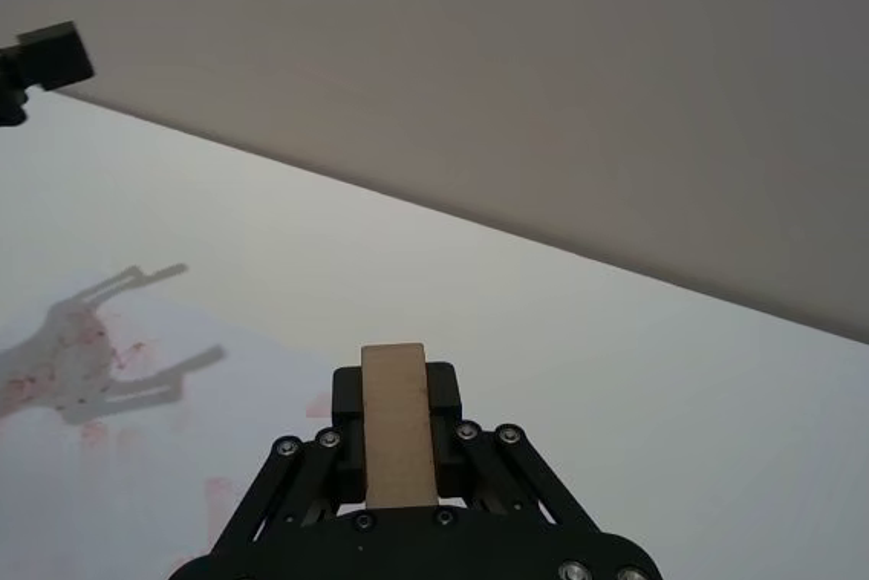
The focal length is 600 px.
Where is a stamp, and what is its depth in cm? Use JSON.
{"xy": [395, 443], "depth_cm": 14.6}
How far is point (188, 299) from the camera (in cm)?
37.9
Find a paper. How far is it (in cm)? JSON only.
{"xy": [89, 357], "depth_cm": 34.6}
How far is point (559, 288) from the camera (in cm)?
36.6
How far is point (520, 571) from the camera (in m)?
0.097
